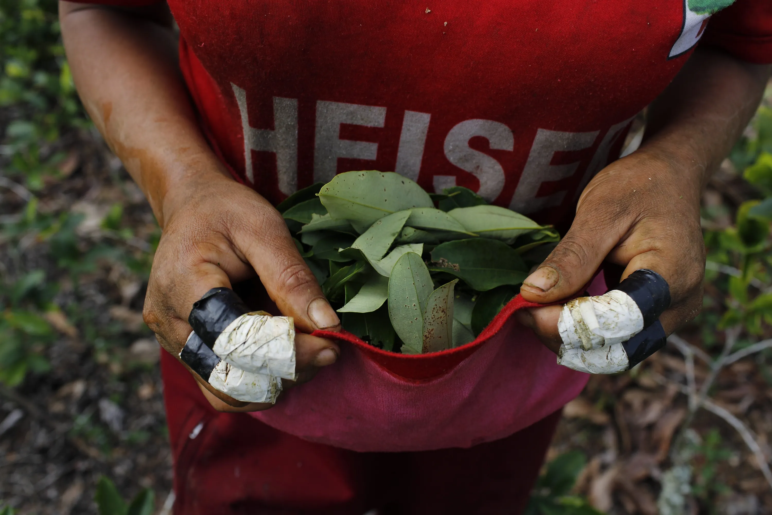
<question>Give an estimate of the overall length of the coca plant leaf at pixel (371,195). Give it in mm. A rough figure will do. Digits only.</question>
<answer>66</answer>
<question>What is the depth value of the coca plant leaf at pixel (371,195) in mm? A rough figure will do. Digits only.</question>
<answer>474</answer>
<question>Test: the coca plant leaf at pixel (371,195) width greater than 13 millimetres?</question>
<answer>yes</answer>
